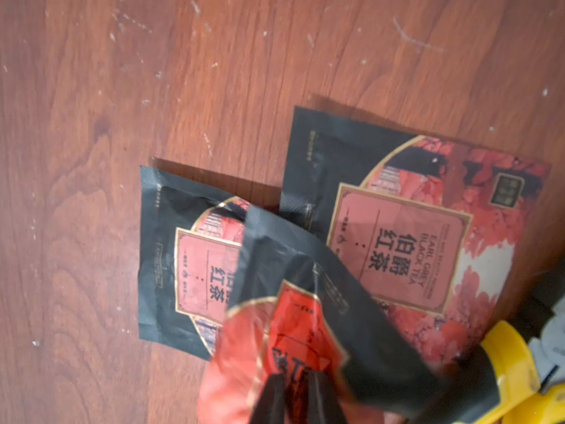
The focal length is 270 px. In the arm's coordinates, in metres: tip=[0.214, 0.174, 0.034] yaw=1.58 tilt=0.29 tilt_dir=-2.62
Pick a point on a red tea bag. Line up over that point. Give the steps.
Red tea bag: at (301, 316)
Spot straight below the gripper: (302, 391)
Offset right in the picture ≈ -0.001 m
Offset up in the picture ≈ 0.024 m
Picture right, in the arm's axes = (cos(yaw), sin(yaw)) = (cos(1.58), sin(1.58)) = (-0.009, 1.000)
Picture up, in the arm's axes = (-sin(yaw), cos(yaw)) = (-1.000, -0.009)
Move = offset right · picture right + offset up · picture up = -0.001 · (-0.009, 1.000) + 0.024 · (-1.000, -0.009) = (-0.024, -0.001) m
Target = tip + move = (0.214, 0.174) + (-0.024, -0.001) = (0.190, 0.173) m
Length of the move = √((-0.024)² + (-0.001)²) = 0.024 m
Already lined up (within 0.02 m)? 0.024 ≥ 0.02, so no
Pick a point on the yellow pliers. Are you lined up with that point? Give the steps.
Yellow pliers: at (551, 354)
Spot straight below the gripper: (302, 391)
Offset right in the picture ≈ 0.083 m
Offset up in the picture ≈ 0.015 m
Picture right, in the arm's axes = (cos(yaw), sin(yaw)) = (cos(1.58), sin(1.58)) = (-0.009, 1.000)
Picture up, in the arm's axes = (-sin(yaw), cos(yaw)) = (-1.000, -0.009)
Move = offset right · picture right + offset up · picture up = 0.083 · (-0.009, 1.000) + 0.015 · (-1.000, -0.009) = (-0.016, 0.083) m
Target = tip + move = (0.214, 0.174) + (-0.016, 0.083) = (0.198, 0.257) m
Length of the move = √((-0.016)² + 0.083²) = 0.085 m
Lined up (within 0.02 m)? 0.085 ≥ 0.02, so no
